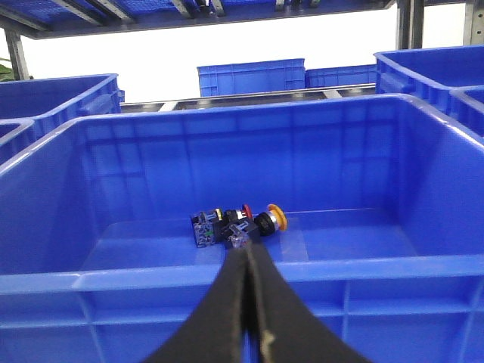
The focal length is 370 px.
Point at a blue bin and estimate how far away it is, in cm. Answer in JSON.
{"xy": [283, 75], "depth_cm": 152.2}
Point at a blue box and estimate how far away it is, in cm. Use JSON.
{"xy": [420, 81], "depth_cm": 54.2}
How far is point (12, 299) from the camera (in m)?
0.20
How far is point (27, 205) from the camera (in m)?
0.37
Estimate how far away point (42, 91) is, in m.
0.81
